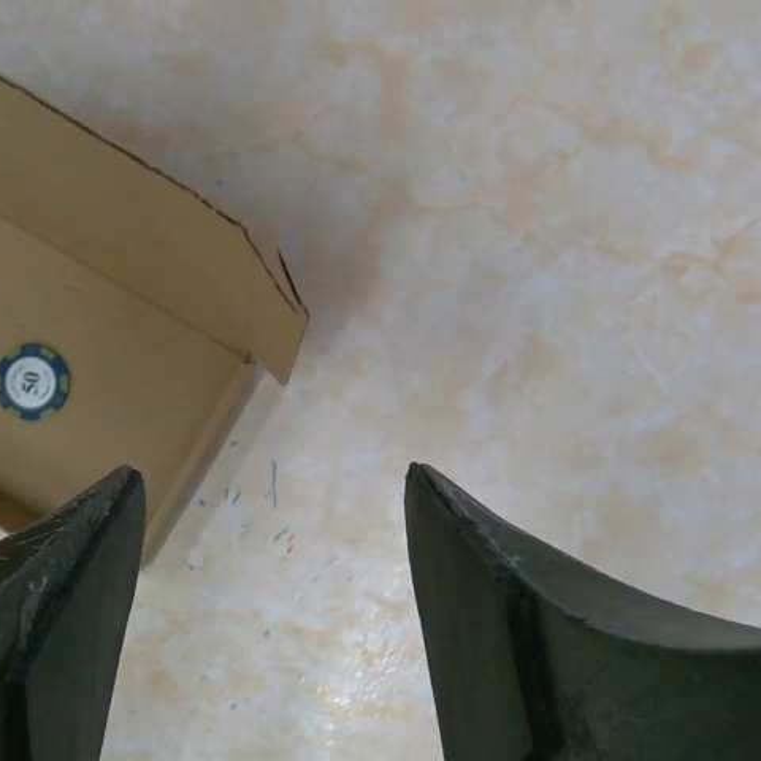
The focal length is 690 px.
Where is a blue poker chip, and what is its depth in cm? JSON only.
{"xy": [32, 368], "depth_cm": 35.9}
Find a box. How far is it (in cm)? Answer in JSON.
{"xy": [56, 308], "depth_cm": 36.0}
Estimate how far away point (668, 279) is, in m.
0.344
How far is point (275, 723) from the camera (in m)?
0.360
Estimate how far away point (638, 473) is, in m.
0.348
